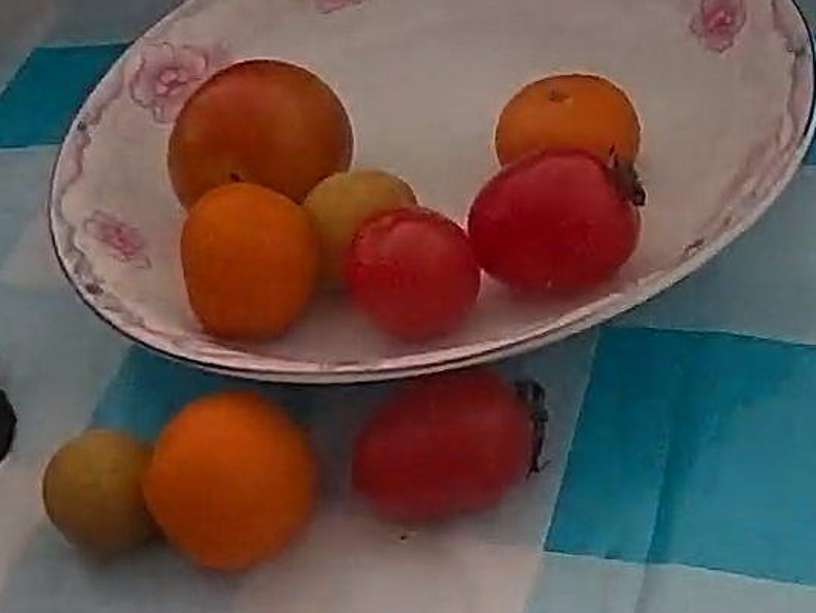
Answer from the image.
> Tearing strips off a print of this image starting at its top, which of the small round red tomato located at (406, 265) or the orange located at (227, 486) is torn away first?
the small round red tomato
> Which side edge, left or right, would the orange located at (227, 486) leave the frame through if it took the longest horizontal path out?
right
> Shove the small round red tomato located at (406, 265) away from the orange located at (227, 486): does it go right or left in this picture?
right
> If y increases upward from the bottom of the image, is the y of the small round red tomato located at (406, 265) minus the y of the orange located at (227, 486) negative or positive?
positive
